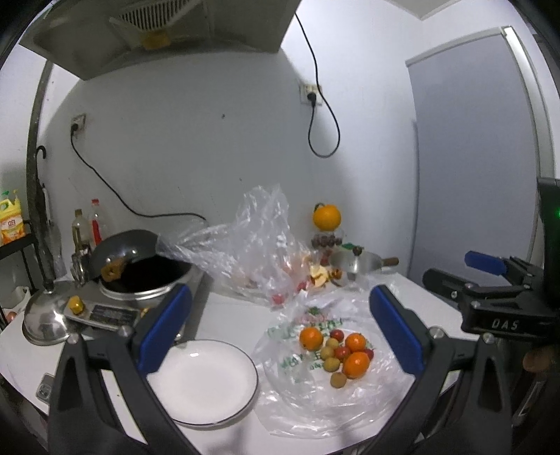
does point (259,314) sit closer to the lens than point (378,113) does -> yes
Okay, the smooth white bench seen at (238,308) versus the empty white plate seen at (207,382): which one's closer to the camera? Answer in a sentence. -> Checking the smooth white bench seen at (238,308) against the empty white plate seen at (207,382), the one with less depth is the empty white plate.
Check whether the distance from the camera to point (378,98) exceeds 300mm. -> yes
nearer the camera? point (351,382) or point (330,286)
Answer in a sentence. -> Of the two, point (351,382) and point (330,286), the one nearest the camera is point (351,382).
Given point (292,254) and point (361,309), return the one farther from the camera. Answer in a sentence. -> Ranking point (292,254) and point (361,309) by depth, the farther comes out as point (292,254).
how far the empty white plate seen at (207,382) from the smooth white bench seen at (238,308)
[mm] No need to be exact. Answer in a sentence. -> The smooth white bench seen at (238,308) lies at a distance from the empty white plate seen at (207,382) of about 235mm.
